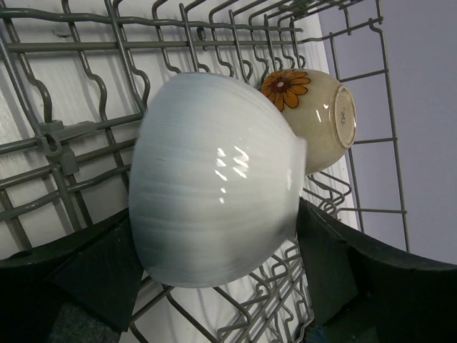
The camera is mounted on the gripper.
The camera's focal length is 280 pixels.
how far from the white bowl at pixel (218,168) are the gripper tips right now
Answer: 4.8 cm
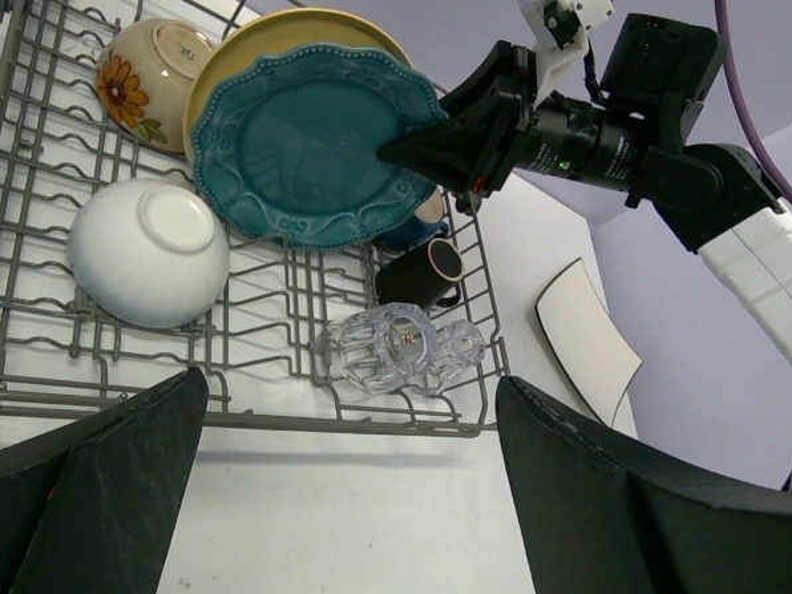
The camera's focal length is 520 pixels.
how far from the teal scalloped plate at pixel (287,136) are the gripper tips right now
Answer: 31.1 cm
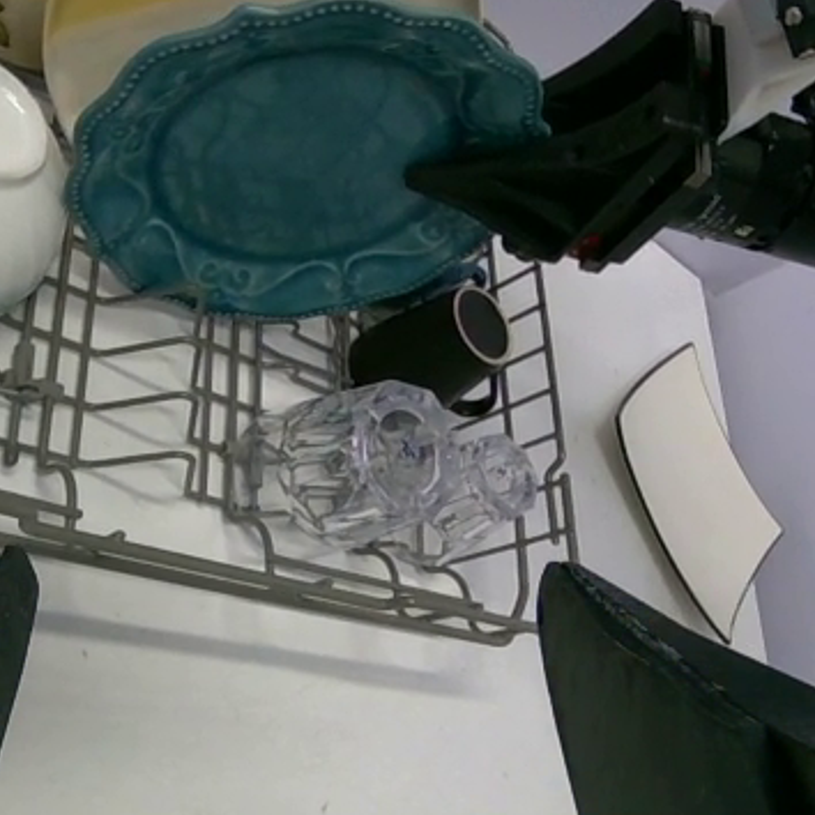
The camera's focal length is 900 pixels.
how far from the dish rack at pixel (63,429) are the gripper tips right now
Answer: 29.0 cm
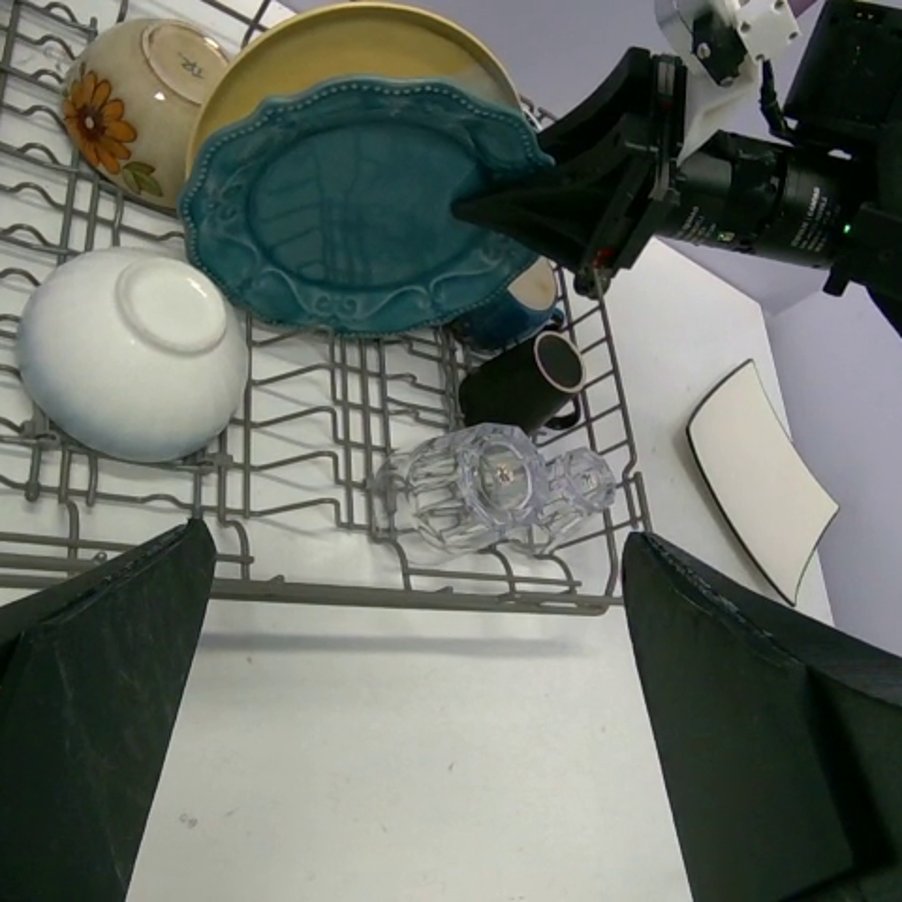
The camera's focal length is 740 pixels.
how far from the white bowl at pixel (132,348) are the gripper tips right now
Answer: 25.6 cm
